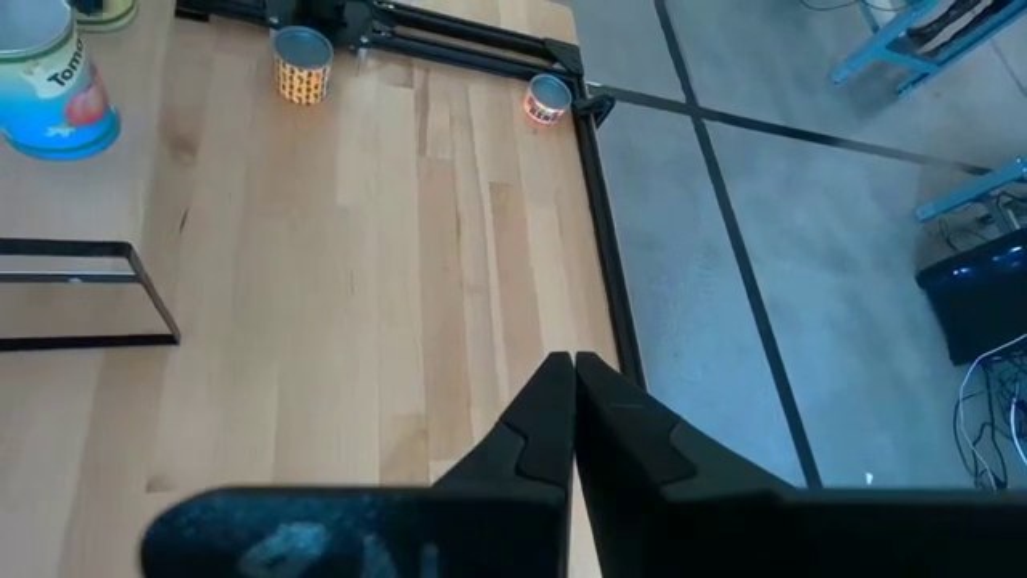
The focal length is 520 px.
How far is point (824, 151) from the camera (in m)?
2.660
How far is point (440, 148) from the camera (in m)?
0.676
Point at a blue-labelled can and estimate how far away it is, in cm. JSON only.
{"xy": [56, 81], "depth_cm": 31.1}
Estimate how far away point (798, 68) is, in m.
2.915
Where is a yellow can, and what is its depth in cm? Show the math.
Location: (302, 66)
Opposite edges: (275, 65), (331, 65)
Span in pixels = 331 - 275 = 56 px
True span ~ 6.1 cm
Distance = focal length * true span / span in pixels = 520 * 6.1 / 56 = 56.6 cm
